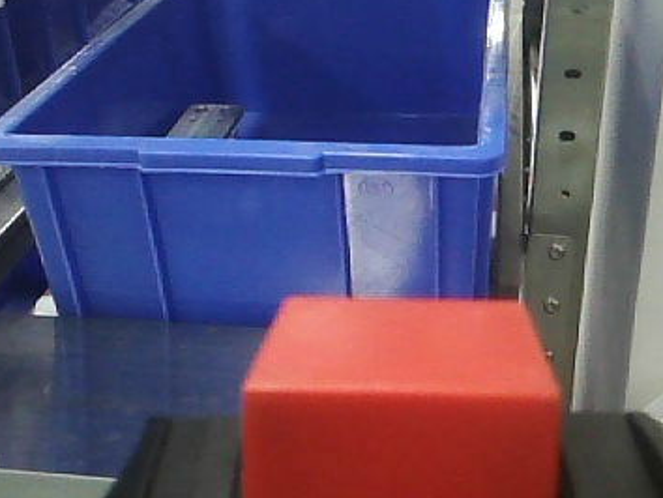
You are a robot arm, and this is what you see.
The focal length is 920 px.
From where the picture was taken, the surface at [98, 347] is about sixty-four centimetres away.
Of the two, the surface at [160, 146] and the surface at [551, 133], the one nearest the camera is the surface at [160, 146].
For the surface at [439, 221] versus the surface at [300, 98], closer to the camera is the surface at [439, 221].
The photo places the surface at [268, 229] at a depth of sixty-three centimetres.
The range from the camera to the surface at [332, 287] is sixty-five centimetres.
